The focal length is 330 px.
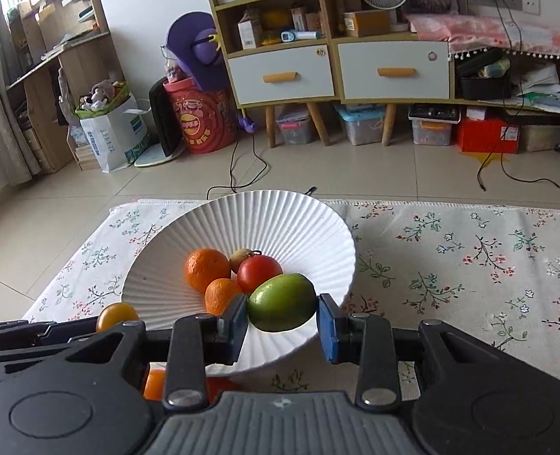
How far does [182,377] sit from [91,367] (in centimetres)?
2.1

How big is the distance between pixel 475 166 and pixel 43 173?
2.453m

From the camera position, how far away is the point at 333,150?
1.167m

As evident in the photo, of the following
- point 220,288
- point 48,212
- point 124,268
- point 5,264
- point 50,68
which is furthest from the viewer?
point 50,68

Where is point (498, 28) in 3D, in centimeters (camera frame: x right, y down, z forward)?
(69.3, -63.0, 72.3)

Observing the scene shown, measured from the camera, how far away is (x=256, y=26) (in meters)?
0.990

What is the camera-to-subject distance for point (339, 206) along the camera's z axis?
1.190 ft

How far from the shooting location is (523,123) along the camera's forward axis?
85.6cm

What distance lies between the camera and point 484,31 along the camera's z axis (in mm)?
739

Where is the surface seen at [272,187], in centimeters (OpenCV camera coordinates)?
(-2.4, -12.9, 106.1)

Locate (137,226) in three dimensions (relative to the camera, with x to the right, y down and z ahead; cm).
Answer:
(-19.7, -0.1, 42.7)

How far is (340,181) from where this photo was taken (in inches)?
39.87

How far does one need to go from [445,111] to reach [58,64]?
6.333 feet

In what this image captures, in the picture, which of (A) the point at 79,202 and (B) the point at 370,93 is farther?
(A) the point at 79,202

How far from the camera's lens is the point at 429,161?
1000 millimetres

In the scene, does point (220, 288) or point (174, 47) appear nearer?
point (220, 288)

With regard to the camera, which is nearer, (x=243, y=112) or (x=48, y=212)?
(x=243, y=112)

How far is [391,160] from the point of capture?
1049 millimetres

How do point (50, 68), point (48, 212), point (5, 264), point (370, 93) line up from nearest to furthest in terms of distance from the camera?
1. point (370, 93)
2. point (5, 264)
3. point (48, 212)
4. point (50, 68)

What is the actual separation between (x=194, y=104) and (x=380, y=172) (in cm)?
77.9

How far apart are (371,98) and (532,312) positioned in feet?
3.087

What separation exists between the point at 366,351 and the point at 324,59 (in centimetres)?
105.6

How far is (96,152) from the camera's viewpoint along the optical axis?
143.9 cm
